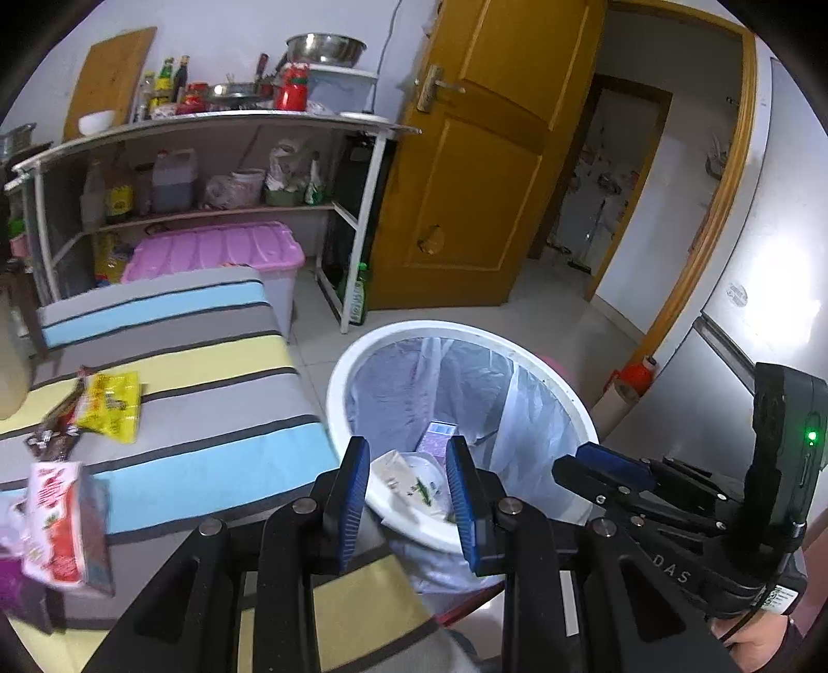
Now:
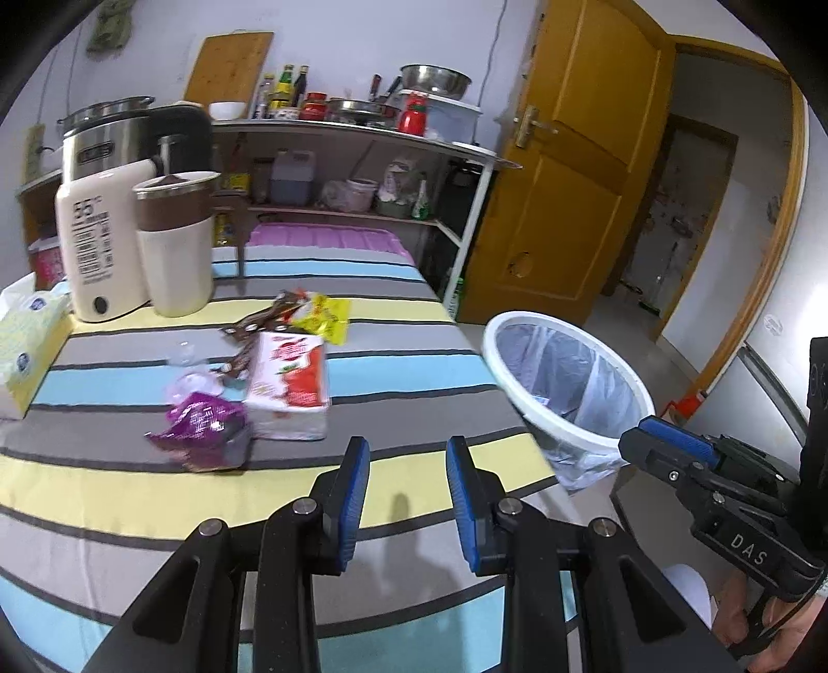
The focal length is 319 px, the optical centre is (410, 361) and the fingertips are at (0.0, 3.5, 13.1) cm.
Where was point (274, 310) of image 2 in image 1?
[64, 406]
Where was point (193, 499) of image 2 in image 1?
out of view
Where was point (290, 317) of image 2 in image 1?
[73, 418]
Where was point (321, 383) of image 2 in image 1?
[78, 540]
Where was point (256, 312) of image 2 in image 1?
[52, 410]
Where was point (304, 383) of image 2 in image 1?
[65, 543]
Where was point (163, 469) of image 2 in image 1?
out of view
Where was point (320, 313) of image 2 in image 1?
[99, 407]
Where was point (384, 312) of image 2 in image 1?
[190, 371]
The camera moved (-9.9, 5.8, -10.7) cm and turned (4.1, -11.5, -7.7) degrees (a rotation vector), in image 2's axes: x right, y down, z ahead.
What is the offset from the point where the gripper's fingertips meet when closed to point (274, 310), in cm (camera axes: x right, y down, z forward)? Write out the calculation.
Match in image 1: (64, 406)
Lens distortion: too large to triangulate
Estimated depth ≈ 28.4 cm
Right of the camera ≈ -13.1 cm
Down from the camera ≈ -4.9 cm
From the fingertips = (right, down, depth) − fingertips = (-13.1, -4.9, 28.4) − (0.0, 3.5, 13.1) = (-13.1, -8.4, 15.3) cm
Would the fingertips close on that exact spot? no
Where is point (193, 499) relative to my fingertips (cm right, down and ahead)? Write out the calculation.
Match in image 1: out of view, so can't triangulate
Estimated depth ≈ 14.1 cm
Right of the camera ≈ -12.6 cm
Down from the camera ≈ 8.0 cm
From the fingertips = (right, down, depth) − fingertips = (-12.6, 8.0, 14.1) − (0.0, 3.5, 13.1) = (-12.6, 4.5, 1.0) cm
Would the fingertips close on that exact spot? no
